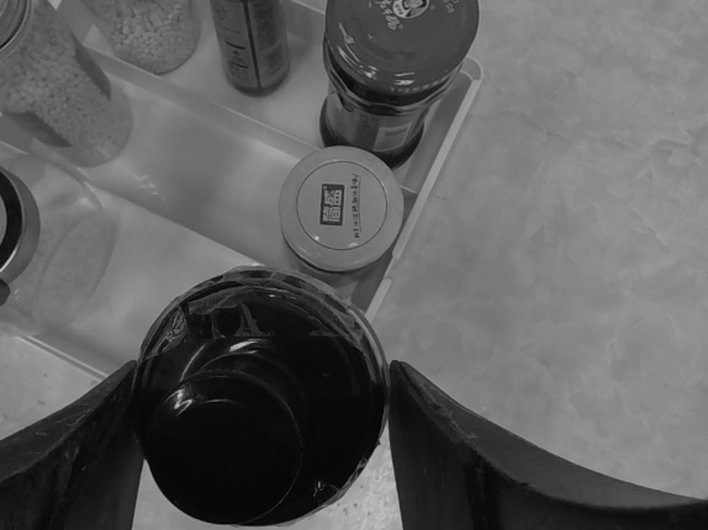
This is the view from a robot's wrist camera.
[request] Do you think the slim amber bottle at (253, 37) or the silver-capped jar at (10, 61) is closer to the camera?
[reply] The silver-capped jar
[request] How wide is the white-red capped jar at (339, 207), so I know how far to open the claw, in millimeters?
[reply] 62 millimeters
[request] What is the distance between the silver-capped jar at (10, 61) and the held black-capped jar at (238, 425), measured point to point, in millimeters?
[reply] 227 millimeters
